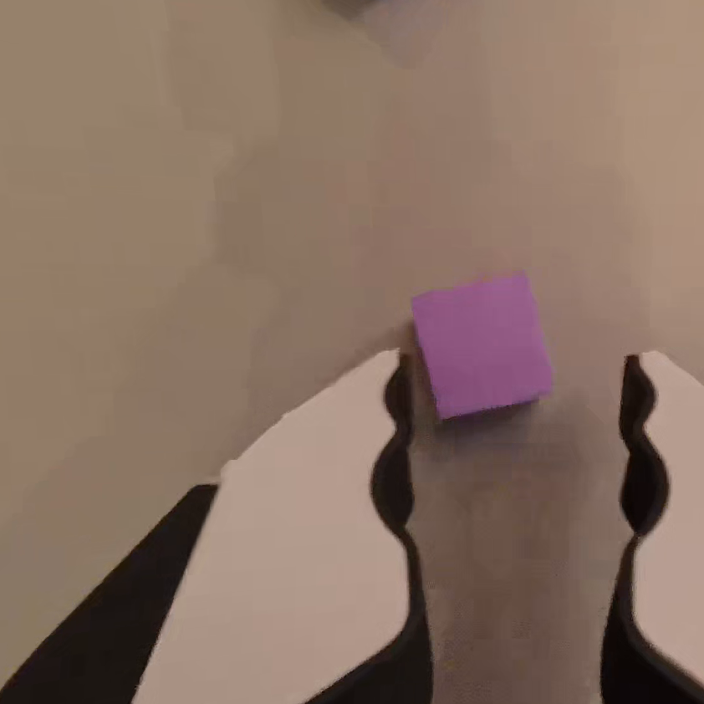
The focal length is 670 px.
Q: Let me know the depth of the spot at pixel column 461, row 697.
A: about 154 mm
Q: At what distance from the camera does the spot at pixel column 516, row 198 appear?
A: about 162 mm
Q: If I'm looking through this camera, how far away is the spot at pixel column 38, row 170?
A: about 181 mm
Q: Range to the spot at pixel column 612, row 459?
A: about 153 mm
